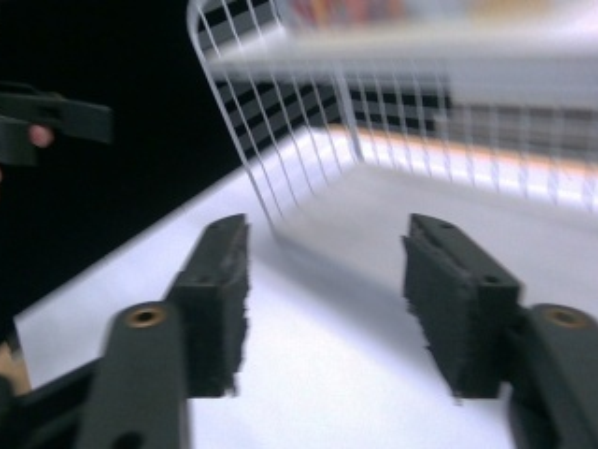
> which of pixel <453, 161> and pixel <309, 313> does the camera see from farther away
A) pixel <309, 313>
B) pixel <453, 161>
B
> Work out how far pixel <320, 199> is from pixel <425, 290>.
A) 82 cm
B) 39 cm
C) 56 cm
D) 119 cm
B
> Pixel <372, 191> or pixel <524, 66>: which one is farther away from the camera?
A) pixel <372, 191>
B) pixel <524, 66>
A
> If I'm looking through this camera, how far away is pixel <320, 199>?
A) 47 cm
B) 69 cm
A
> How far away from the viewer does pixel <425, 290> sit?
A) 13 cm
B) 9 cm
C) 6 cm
B
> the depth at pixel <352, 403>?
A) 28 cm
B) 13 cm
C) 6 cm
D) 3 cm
A
